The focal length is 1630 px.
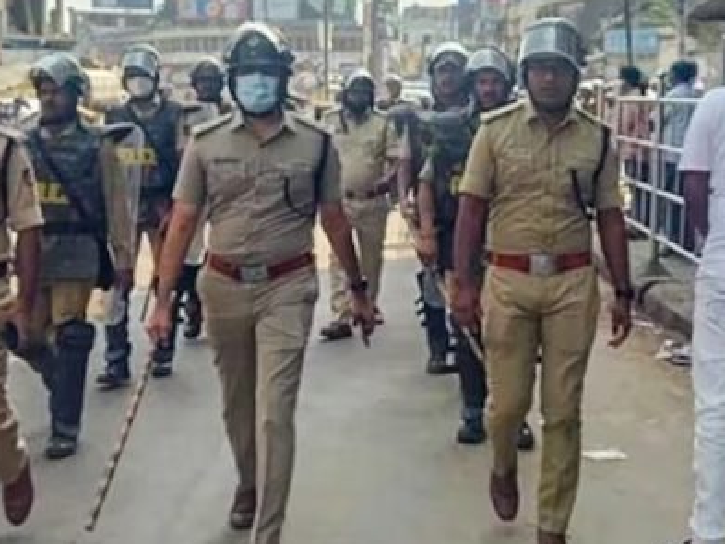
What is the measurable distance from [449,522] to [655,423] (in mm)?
2098

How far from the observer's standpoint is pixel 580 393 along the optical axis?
538 cm

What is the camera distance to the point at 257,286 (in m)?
5.25

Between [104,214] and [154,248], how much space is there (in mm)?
1963

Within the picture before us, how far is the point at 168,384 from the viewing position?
868 cm

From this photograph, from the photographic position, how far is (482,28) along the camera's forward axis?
7802 centimetres

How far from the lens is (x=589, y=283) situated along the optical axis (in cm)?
539

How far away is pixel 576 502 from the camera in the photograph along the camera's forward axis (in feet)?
20.1

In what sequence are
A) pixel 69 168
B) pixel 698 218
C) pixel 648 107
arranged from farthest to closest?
pixel 648 107 > pixel 69 168 > pixel 698 218

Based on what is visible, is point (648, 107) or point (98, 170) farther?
point (648, 107)

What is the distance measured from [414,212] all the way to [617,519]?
7.90ft

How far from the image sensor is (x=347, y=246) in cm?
547

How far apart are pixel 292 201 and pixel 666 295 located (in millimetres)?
6046

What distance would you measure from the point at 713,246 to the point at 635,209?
29.3ft

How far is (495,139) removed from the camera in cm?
540

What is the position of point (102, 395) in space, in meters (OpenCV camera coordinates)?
(-1.34, 0.64, 8.42)

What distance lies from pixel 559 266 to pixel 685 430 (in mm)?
2413

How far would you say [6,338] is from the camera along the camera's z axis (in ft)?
17.7

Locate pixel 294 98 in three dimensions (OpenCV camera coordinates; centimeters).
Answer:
(-24, -61, 572)

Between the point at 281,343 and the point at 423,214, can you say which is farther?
the point at 423,214

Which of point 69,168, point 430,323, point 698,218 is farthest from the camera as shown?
point 430,323

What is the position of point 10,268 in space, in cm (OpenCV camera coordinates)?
(-118, -1, 547)

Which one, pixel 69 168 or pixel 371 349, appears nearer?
pixel 69 168
